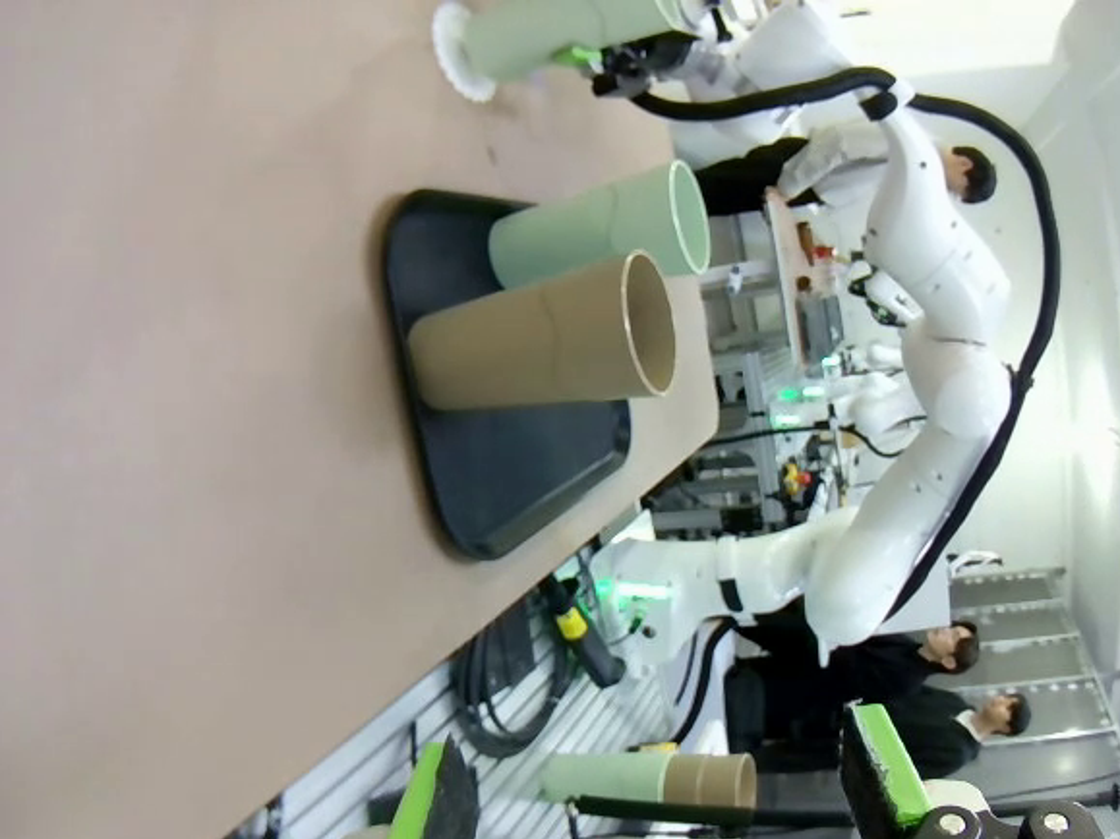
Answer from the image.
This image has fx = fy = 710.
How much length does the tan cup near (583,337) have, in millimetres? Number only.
167
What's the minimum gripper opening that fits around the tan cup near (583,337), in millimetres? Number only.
69
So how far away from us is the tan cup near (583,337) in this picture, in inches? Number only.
14.8
